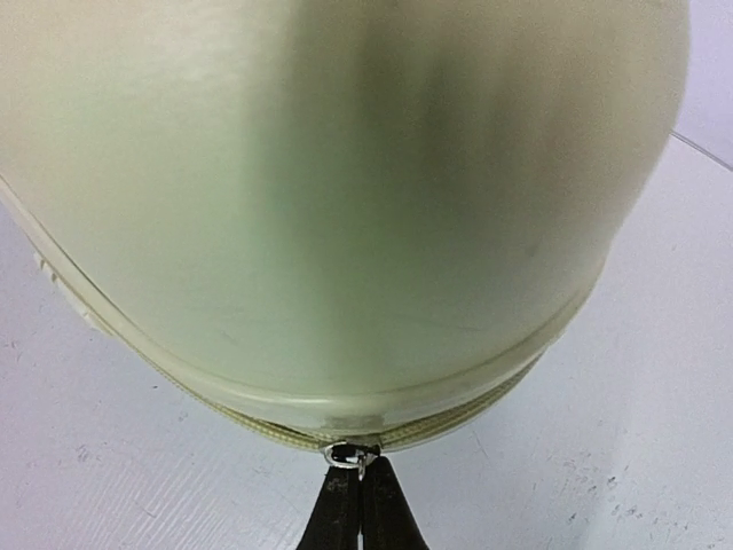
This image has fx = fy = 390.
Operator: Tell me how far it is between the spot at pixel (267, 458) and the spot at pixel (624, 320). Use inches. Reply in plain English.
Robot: About 9.7 inches, straight-line.
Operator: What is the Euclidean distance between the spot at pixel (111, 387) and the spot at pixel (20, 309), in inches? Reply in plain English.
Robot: They're about 5.3 inches apart.
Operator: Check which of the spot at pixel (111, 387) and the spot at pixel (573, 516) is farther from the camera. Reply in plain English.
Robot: The spot at pixel (111, 387), it's more distant.
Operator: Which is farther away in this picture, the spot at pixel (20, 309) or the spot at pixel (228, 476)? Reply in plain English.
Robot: The spot at pixel (20, 309), by depth.
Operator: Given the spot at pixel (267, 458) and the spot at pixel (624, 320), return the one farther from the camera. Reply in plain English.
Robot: Looks like the spot at pixel (624, 320).
